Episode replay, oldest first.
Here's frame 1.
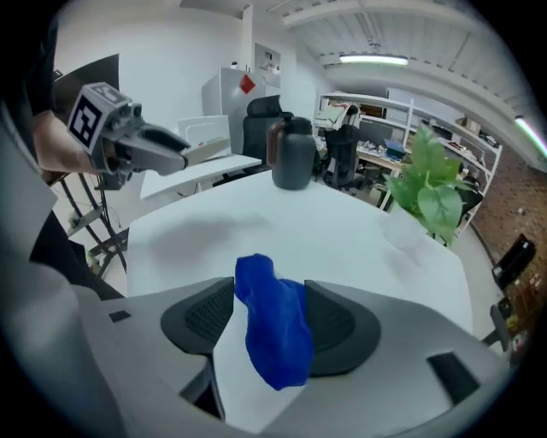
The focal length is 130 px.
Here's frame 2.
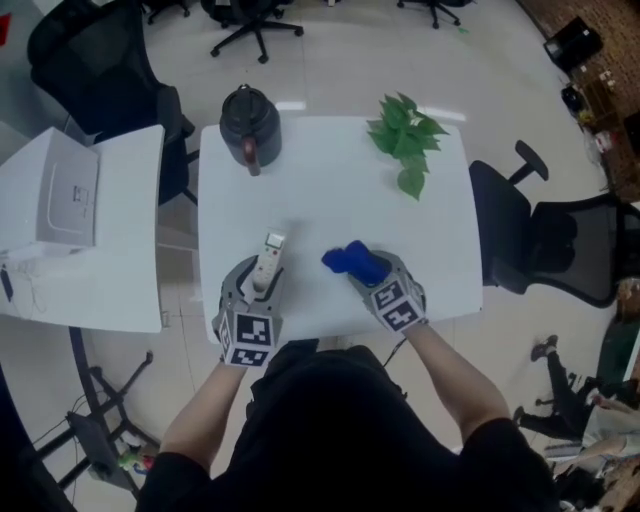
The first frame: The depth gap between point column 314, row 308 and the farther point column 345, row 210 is 24.7 cm.
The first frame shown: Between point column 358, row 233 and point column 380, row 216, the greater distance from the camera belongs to point column 380, row 216.
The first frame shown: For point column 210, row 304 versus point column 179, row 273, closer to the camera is point column 210, row 304.
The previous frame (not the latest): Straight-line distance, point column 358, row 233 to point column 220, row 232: 29.6 cm.
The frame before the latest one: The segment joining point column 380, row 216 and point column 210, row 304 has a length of 42.7 cm.
